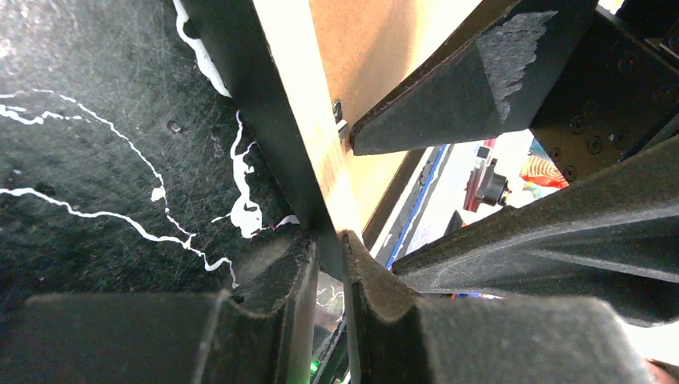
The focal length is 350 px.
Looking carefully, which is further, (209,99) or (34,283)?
(209,99)

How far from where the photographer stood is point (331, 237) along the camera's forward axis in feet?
0.465

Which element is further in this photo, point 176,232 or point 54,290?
point 176,232

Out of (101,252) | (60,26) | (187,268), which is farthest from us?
(187,268)

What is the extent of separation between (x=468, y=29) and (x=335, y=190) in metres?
0.068

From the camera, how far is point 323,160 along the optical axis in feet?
0.346

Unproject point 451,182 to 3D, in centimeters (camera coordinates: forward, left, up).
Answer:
(57.8, -19.7, 2.1)

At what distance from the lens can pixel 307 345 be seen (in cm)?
10.8

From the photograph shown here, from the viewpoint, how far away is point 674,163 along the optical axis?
6.6cm

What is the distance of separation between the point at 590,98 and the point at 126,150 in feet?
0.457

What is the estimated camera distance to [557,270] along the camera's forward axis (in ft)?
0.322

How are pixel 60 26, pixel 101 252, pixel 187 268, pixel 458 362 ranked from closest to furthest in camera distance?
pixel 458 362
pixel 60 26
pixel 101 252
pixel 187 268

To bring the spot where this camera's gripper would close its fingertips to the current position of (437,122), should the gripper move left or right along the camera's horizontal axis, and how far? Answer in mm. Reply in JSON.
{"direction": "right", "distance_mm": 42}

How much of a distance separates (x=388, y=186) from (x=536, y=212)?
14.0 cm

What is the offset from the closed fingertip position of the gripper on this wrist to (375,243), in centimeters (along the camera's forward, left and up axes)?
(5.6, -2.8, -1.1)

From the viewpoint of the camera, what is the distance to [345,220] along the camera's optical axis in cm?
13.9

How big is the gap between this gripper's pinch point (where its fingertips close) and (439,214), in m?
0.505

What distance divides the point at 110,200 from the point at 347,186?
7.8cm

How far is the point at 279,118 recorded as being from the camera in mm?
88

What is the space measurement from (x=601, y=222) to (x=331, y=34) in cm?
8.7

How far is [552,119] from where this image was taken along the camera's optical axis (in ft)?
0.438

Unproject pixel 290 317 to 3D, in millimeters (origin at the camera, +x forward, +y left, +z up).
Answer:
(70, 9, -25)

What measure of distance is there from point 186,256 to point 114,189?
0.032 metres

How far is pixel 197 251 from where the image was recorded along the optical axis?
100mm

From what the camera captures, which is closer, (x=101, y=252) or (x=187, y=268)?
(x=101, y=252)

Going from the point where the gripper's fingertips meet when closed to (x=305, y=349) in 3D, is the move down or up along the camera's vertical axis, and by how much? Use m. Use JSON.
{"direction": "down", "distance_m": 0.029}

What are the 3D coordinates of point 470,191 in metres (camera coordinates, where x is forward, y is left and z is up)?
(1.077, -0.428, 0.012)
